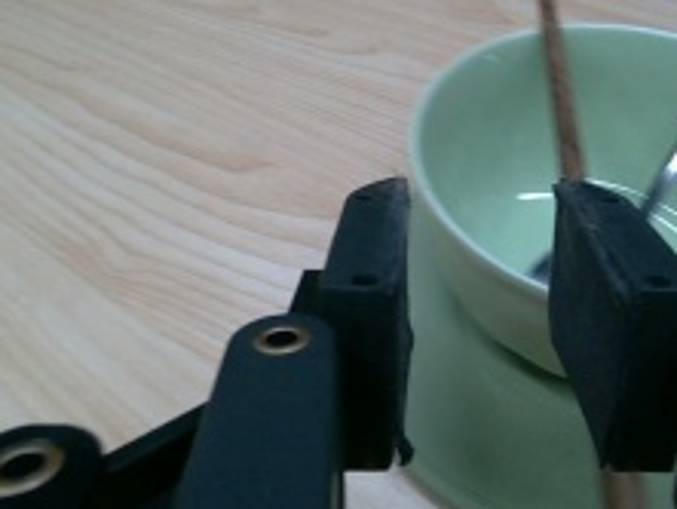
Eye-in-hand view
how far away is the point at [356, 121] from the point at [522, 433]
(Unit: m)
0.164 m
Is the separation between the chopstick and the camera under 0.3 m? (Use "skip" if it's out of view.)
yes
